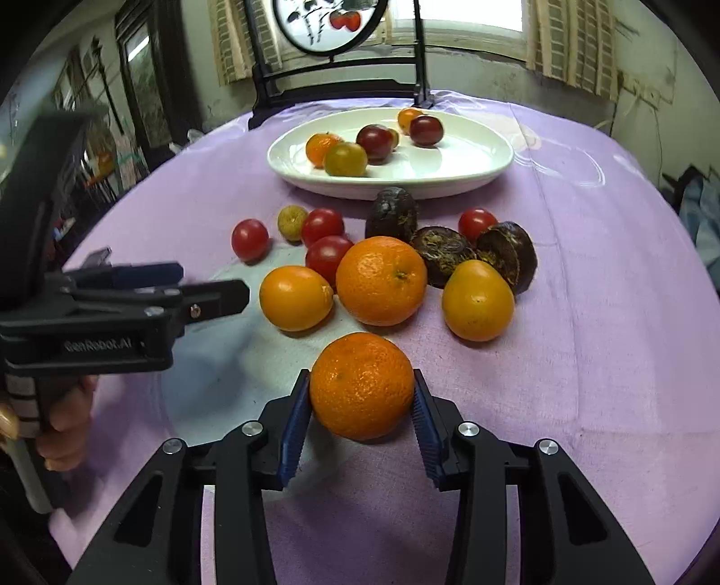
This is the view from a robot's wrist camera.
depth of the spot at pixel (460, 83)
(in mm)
approximately 744 mm
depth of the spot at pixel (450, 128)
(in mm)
approximately 293 mm
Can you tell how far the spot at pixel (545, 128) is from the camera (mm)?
approximately 316 mm
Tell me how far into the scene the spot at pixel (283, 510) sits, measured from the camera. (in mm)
approximately 96 mm
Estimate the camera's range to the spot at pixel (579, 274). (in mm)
approximately 154 mm
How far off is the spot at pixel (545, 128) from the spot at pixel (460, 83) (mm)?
approximately 693 mm
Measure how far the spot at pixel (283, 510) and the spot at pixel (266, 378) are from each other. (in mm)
approximately 69 mm
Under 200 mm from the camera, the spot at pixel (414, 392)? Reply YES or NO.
YES
